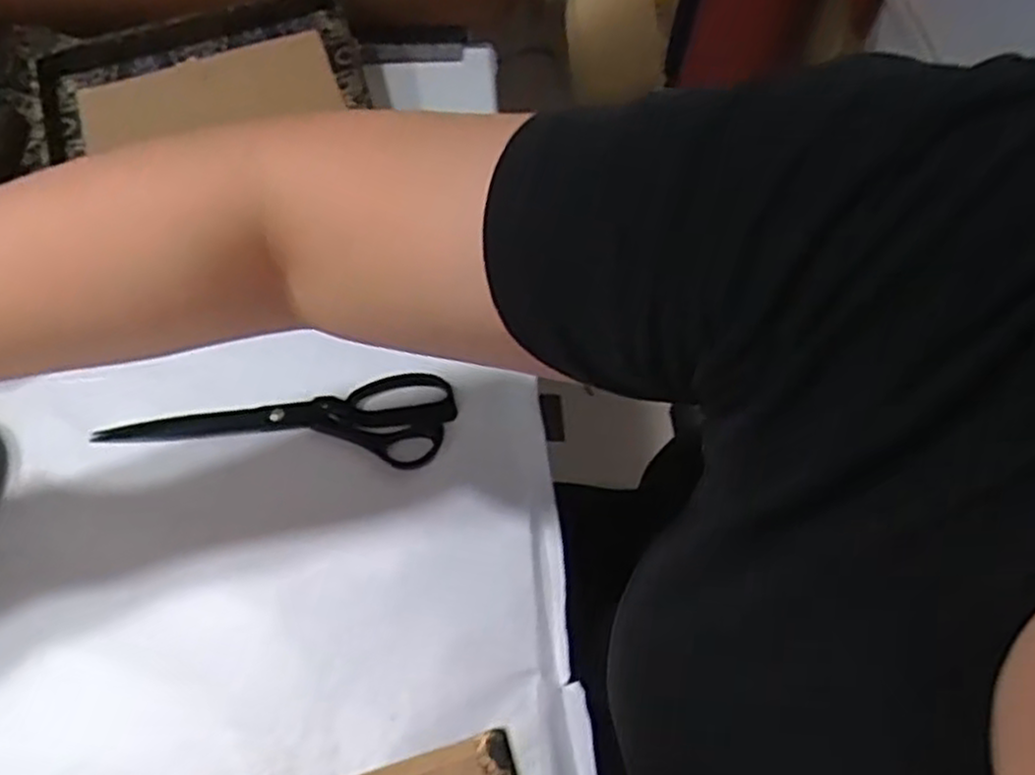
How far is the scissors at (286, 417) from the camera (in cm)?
53.5
